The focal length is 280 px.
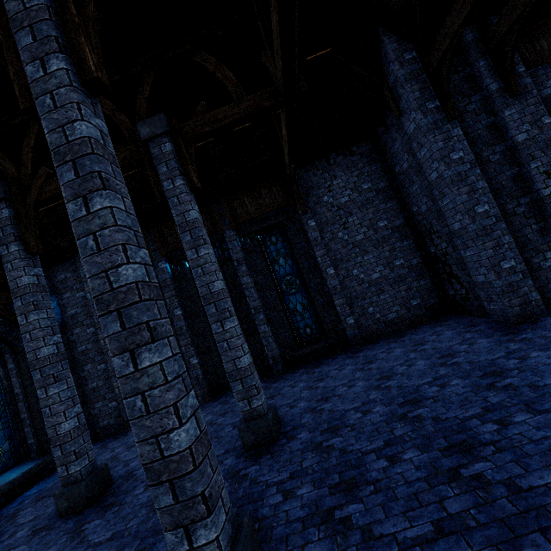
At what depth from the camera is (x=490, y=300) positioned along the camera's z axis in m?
7.10

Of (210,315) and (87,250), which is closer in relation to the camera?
(87,250)

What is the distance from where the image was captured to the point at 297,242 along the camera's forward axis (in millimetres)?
10688

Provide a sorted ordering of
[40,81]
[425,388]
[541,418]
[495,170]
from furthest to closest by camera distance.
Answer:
[495,170]
[425,388]
[541,418]
[40,81]

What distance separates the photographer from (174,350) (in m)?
2.90

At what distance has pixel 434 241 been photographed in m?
9.17

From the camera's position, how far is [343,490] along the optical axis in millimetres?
3475

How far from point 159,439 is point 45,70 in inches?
156

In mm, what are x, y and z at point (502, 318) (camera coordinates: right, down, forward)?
(5700, 1092, 6922)

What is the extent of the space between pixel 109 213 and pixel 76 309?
1057cm

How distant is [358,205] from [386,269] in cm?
261

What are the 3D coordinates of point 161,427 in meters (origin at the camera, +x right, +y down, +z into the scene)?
(-1.05, 1.39, 2.53)

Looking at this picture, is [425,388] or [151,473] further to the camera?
[425,388]

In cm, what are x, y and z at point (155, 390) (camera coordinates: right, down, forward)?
(-112, 107, 256)

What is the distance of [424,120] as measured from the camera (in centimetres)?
712

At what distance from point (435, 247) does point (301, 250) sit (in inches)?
180

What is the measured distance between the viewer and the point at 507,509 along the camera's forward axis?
252 cm

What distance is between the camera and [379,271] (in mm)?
10148

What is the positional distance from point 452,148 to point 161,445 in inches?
338

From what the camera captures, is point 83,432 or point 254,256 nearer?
point 83,432

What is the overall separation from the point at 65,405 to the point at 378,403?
6464 millimetres

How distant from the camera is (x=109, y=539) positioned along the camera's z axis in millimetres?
4246

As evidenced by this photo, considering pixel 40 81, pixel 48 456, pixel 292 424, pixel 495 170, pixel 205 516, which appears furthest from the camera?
pixel 48 456
